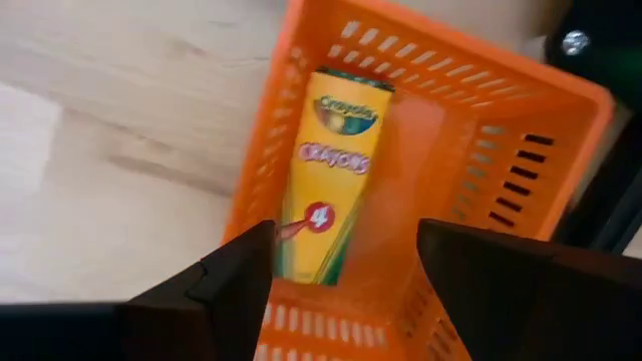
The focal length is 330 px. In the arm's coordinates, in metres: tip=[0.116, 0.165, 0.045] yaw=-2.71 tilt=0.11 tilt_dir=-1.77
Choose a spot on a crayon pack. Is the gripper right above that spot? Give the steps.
Crayon pack: pixel (331, 171)
Going straight down, the gripper lands at: (339, 201)
Error right in the image ≈ -0.003 m
Error up in the image ≈ 0.013 m
Image right, in the arm's axes = (cos(yaw), sin(yaw)) = (cos(-2.71), sin(-2.71)) = (-0.908, -0.418)
Image up, in the arm's axes = (-sin(yaw), cos(yaw)) = (0.418, -0.908)
Move = error right * image right + error up * image up = -0.003 * (-0.908, -0.418) + 0.013 * (0.418, -0.908) = (0.008, -0.011) m
Goal = tip + move = (0.116, 0.165) + (0.008, -0.011) = (0.124, 0.154) m
Distance to move = sqrt(0.008^2 + (-0.011)^2) = 0.014 m
Lined up (within 0.02 m)? 0.014 < 0.02, so yes
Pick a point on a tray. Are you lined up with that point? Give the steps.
Tray: pixel (471, 130)
Going straight down, the gripper lands at: (339, 201)
Error right in the image ≈ 0.068 m
Error up in the image ≈ 0.027 m
Image right, in the arm's axes = (cos(yaw), sin(yaw)) = (cos(-2.71), sin(-2.71)) = (-0.908, -0.418)
Image up, in the arm's axes = (-sin(yaw), cos(yaw)) = (0.418, -0.908)
Move = error right * image right + error up * image up = 0.068 * (-0.908, -0.418) + 0.027 * (0.418, -0.908) = (-0.050, -0.053) m
Goal = tip + move = (0.116, 0.165) + (-0.050, -0.053) = (0.066, 0.112) m
Distance to move = sqrt((-0.050)^2 + (-0.053)^2) = 0.073 m
Lined up (within 0.02 m)? 0.073 >= 0.02, so no
